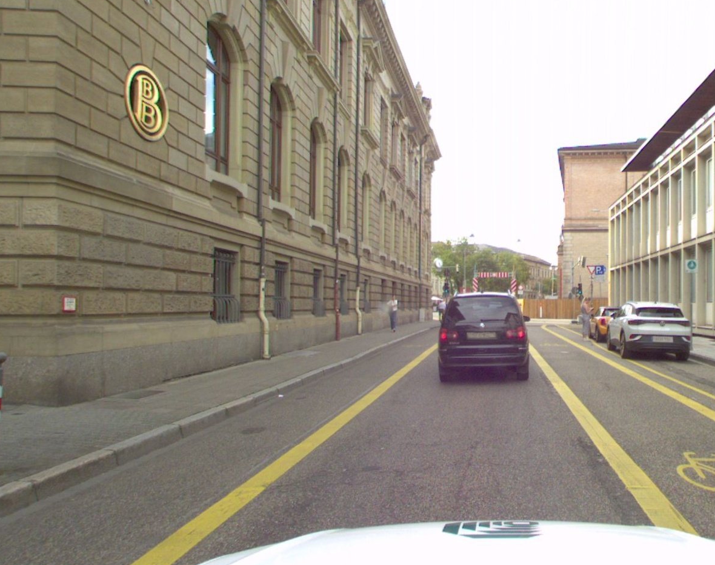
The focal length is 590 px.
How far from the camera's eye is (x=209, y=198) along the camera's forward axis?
13463 mm

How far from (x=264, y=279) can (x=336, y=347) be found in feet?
14.6

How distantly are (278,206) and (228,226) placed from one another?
3416 millimetres

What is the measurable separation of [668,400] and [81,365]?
8.61 meters

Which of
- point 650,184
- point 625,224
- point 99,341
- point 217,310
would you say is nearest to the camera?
point 99,341

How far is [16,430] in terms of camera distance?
7.31 meters

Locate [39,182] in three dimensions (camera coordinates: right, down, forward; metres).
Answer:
(-4.03, -1.29, 8.89)

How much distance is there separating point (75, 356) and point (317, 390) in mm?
3847

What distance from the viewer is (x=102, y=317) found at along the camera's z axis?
9.82 meters

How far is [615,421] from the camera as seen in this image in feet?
22.8

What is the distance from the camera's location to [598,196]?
59.9 meters

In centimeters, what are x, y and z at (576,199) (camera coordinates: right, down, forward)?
(2386, -900, 6061)

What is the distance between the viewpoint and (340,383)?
11.8 meters

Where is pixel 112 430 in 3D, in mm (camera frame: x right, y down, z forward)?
(-2622, 1648, 7262)

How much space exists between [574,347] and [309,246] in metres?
9.24

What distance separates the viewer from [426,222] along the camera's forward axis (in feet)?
163

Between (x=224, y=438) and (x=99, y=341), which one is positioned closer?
(x=224, y=438)

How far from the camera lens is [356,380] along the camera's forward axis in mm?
12104

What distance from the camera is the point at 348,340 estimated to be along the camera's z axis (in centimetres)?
2242

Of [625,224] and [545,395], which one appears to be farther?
[625,224]

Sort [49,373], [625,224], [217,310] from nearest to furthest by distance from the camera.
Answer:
[49,373] → [217,310] → [625,224]

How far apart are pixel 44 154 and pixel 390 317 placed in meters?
25.5

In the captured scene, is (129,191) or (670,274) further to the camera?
(670,274)
